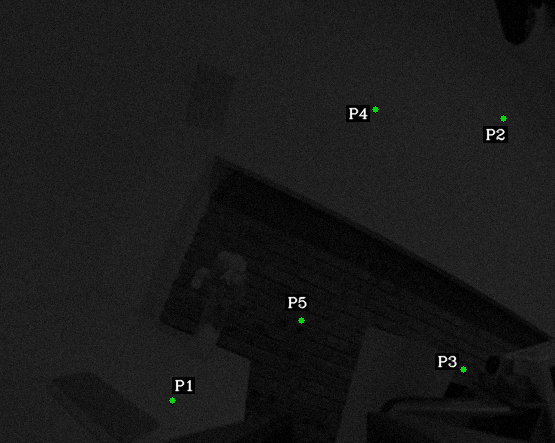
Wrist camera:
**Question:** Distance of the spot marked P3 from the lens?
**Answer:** I'd estimate 1.108 m.

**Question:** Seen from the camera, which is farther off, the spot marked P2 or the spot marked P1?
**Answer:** I'd go with the spot marked P2.

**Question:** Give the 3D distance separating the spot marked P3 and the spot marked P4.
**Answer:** It's about 1.423 m.

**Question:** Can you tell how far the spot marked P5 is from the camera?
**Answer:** Approximately 1.141 m.

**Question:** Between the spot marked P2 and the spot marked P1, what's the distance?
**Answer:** Somewhere around 1.950 m.

